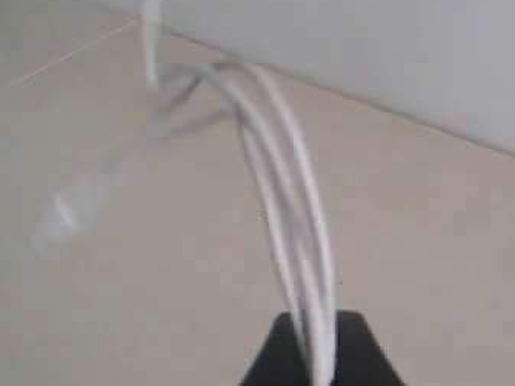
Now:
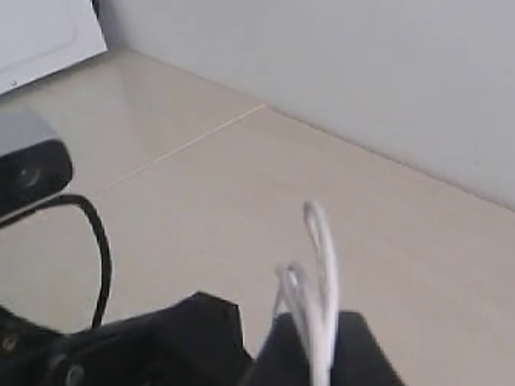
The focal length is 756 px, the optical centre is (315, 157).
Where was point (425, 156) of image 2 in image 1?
[303, 63]
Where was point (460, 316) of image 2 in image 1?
[337, 213]
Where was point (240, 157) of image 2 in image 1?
[113, 74]
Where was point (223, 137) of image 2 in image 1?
[94, 54]
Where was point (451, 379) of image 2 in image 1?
[327, 271]
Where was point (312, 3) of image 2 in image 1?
out of view
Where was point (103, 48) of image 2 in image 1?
out of view
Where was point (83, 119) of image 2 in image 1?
out of view
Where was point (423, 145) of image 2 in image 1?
[301, 52]
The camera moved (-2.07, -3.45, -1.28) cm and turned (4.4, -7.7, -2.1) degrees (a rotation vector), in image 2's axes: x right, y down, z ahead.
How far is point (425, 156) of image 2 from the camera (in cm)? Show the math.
Same point in image 1: (303, 63)
Lens distortion: small
With the camera's turn undone = (303, 63) rotated by (-4.4, 7.7, 2.1) degrees = (407, 123)
Shift in y = 123 - 156 = -33 px
Pixels from centre = 123 - 157 = -34 px
Depth = (focal length × move down - pixels from centre × move ahead) / shift = (756 × (-3.45) - (-34) × (-1.28)) / (-33) = (-2608.2 - 43.52) / (-33) = -2651.72 / (-33) = 80.4 cm
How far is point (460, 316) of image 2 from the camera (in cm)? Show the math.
Same point in image 1: (337, 213)
Lens distortion: small
With the camera's turn undone = (337, 213) rotated by (-4.4, 7.7, 2.1) degrees = (437, 276)
Shift in y = 276 - 316 = -40 px
Pixels from centre = 276 - 157 = 119 px
Depth = (focal length × move down - pixels from centre × move ahead) / shift = (756 × (-3.45) - 119 × (-1.28)) / (-40) = (-2608.2 - (-152.32)) / (-40) = -2455.88 / (-40) = 61.4 cm
